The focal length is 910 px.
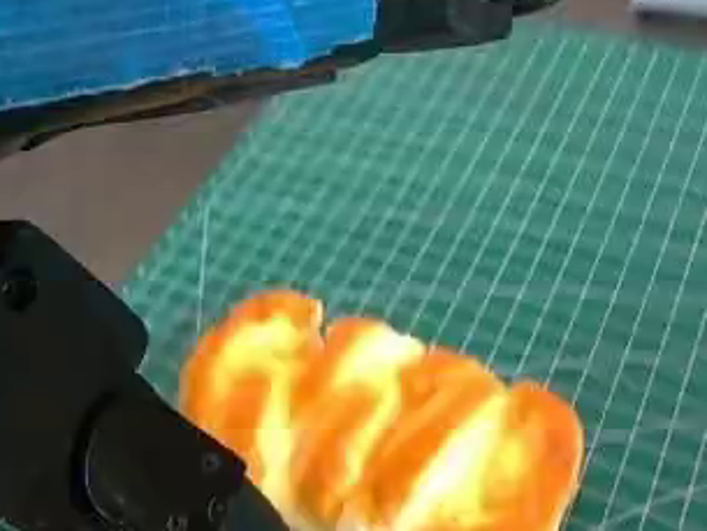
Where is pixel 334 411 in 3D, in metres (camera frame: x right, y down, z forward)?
(-0.005, 0.037, 0.235)

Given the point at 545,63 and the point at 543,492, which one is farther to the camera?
the point at 545,63

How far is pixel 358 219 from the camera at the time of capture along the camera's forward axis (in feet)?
1.099

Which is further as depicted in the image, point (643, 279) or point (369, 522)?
point (643, 279)

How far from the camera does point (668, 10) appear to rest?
1.401 m

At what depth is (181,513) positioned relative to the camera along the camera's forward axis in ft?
0.324

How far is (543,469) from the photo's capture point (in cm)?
22.5

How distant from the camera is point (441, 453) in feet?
0.729

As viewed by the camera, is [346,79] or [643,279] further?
[346,79]

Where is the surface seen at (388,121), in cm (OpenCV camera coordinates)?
(1.4, -5.8, 36.6)

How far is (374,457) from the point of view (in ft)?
0.746

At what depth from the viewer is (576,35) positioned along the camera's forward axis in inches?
15.09

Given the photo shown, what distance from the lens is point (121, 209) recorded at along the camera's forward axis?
4.390 feet

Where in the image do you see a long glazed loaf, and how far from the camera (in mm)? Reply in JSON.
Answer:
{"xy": [390, 444], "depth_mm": 227}

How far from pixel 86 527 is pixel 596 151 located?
0.927ft

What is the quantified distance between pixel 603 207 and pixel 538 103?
0.201ft

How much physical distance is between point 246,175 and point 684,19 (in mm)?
1239
